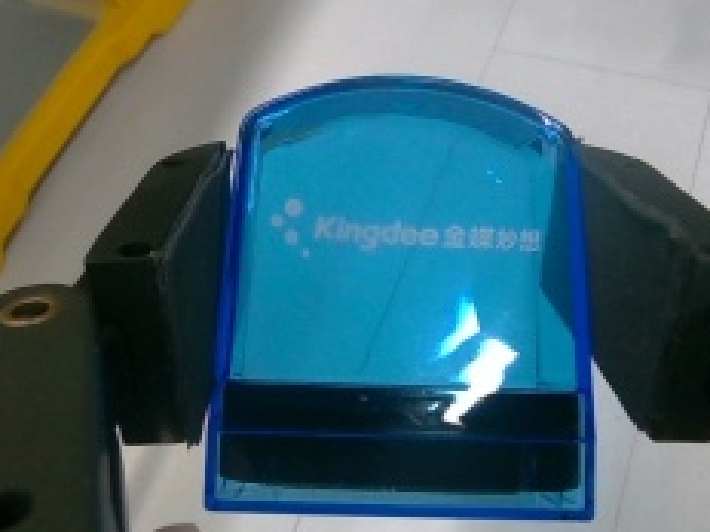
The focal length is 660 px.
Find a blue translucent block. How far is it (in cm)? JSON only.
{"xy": [402, 399], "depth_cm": 9.2}
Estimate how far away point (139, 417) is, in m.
0.09
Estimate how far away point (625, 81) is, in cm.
27.7
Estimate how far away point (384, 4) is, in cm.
32.3
